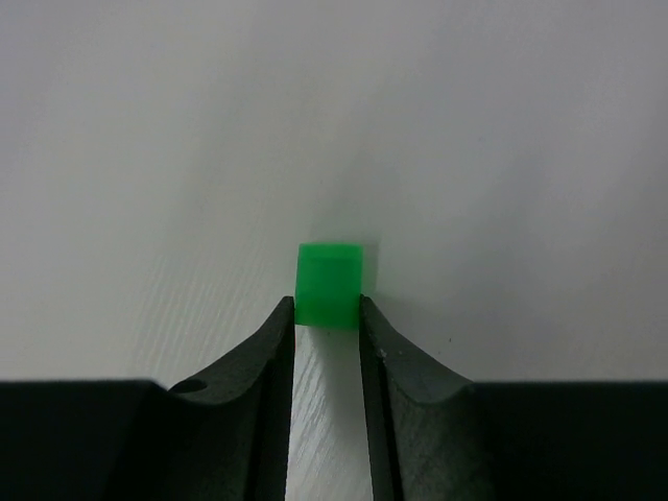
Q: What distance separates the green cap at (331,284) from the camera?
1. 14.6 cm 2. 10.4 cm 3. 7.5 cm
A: 1
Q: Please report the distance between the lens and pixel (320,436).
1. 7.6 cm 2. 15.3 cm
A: 2
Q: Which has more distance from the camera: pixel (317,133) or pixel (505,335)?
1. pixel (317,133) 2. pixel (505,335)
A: 1
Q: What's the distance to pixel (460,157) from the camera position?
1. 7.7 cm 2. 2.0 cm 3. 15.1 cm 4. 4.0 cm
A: 3
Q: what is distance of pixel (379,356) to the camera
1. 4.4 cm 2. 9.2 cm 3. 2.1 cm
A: 2
